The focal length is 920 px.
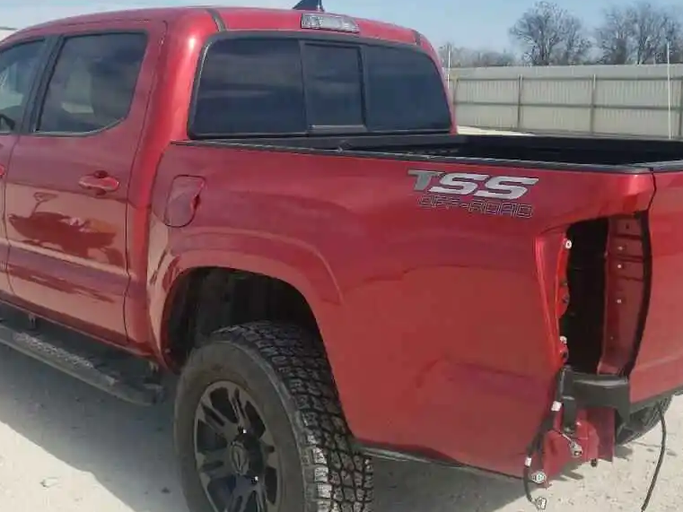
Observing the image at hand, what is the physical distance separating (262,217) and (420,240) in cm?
72

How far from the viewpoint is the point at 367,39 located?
4515 mm

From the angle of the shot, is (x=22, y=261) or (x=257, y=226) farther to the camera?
(x=22, y=261)

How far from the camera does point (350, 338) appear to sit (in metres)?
2.87

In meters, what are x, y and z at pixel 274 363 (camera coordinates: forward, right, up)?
(3.12, -0.23, -0.36)

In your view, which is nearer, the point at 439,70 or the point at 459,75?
the point at 439,70

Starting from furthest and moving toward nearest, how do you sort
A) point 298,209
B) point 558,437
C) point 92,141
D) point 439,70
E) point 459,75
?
point 459,75
point 439,70
point 92,141
point 298,209
point 558,437

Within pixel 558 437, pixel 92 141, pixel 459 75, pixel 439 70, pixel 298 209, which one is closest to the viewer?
pixel 558 437

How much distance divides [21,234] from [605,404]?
9.93 ft

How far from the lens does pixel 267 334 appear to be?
3259 millimetres

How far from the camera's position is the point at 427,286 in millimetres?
2630

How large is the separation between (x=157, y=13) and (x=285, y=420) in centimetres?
191

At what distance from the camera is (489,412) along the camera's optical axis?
255 cm

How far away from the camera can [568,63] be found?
66137mm

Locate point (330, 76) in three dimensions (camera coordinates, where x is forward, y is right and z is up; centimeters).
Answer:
(433, -5, 85)

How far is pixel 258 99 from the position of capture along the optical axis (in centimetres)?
401

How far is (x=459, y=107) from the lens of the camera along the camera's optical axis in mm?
35071

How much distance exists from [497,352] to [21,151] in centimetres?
283

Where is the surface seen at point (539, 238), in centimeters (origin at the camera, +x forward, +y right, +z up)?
(238, 51, 5)

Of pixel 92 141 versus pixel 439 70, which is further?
pixel 439 70

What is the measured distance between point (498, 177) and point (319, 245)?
0.70m

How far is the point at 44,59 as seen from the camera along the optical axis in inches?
177

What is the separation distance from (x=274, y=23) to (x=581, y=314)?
2.16 meters
